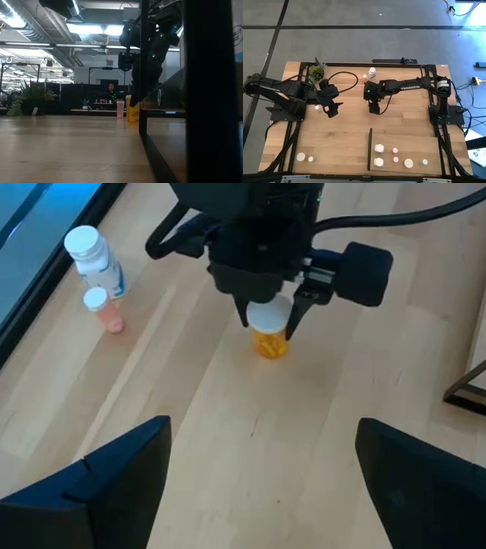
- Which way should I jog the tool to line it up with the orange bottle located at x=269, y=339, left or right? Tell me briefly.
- Right, judging by the image.
